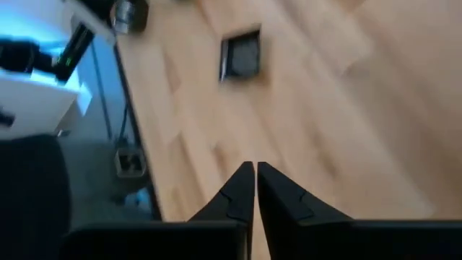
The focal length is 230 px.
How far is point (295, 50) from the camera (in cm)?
26.5
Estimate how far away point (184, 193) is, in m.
0.345
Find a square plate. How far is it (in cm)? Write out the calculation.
Pixel: (240, 55)
Edges: (238, 34), (240, 78)
Span in pixels = √((240 − 238)² + (78 − 34)²) = 44 px
Physical span ≈ 6.1 cm
Depth = focal length × physical span / span in pixels = 230 × 6.1 / 44 = 31.9 cm
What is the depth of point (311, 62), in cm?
25.2
